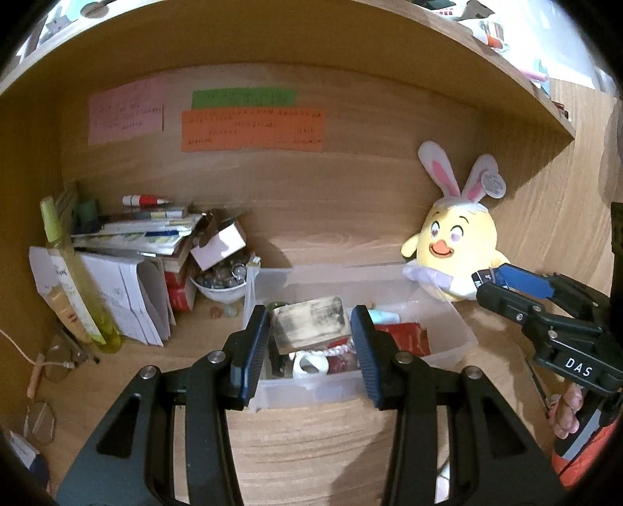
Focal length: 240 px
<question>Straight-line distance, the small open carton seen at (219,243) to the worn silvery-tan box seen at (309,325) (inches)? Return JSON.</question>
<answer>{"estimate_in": 8.8}</answer>
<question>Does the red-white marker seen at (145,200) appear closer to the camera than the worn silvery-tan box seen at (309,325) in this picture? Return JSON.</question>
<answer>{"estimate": false}</answer>
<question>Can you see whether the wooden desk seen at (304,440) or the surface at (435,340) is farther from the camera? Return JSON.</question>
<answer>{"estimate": "surface at (435,340)"}</answer>
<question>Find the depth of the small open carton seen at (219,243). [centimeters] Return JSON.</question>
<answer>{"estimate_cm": 30.0}</answer>
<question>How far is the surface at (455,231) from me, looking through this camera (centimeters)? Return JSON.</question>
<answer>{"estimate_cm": 32.5}</answer>
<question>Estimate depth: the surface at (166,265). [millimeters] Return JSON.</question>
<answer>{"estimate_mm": 261}</answer>
